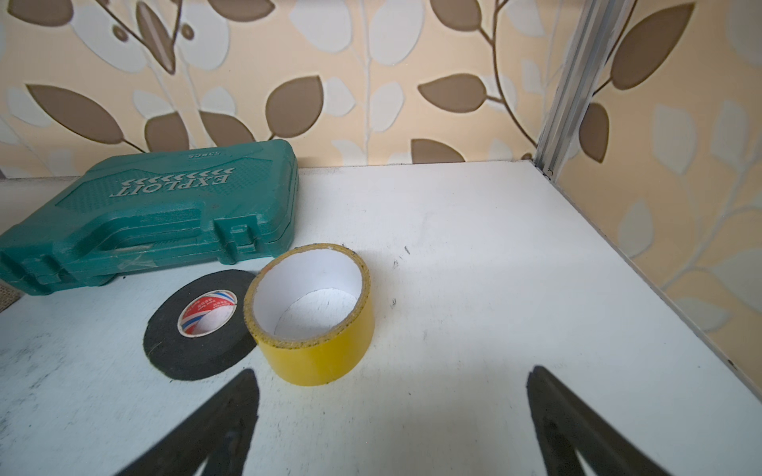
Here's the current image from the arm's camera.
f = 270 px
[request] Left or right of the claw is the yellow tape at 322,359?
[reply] left
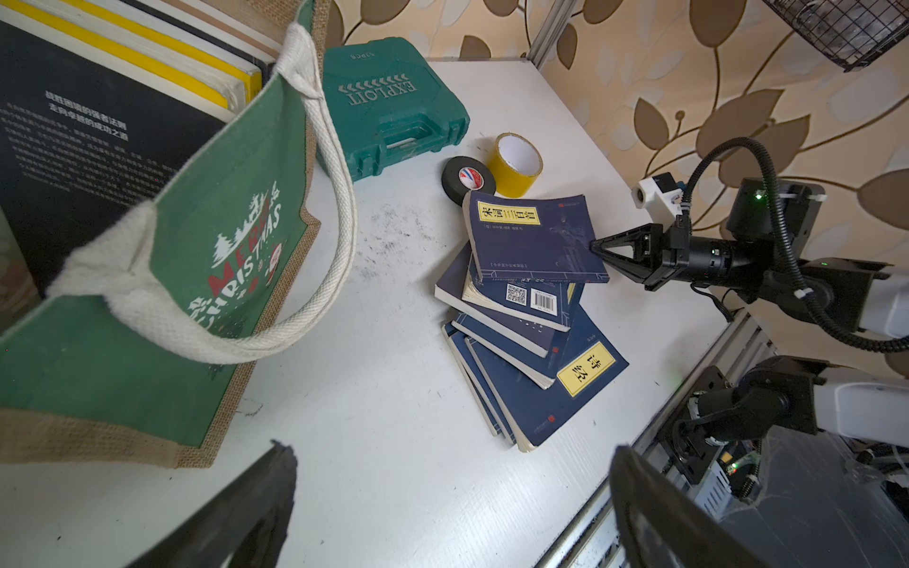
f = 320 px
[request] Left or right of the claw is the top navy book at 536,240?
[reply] right
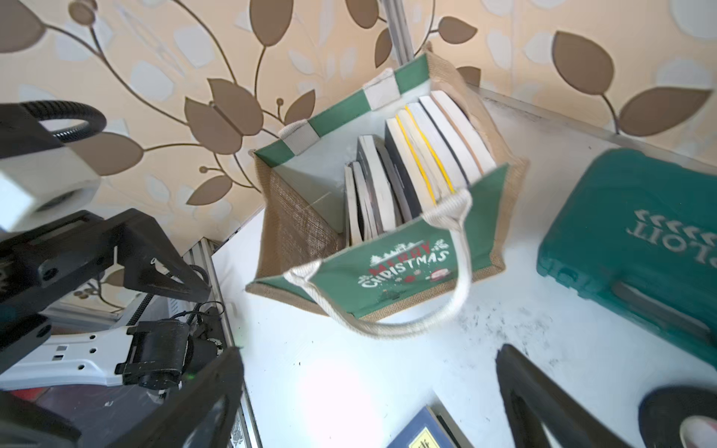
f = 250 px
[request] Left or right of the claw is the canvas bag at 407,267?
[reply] right
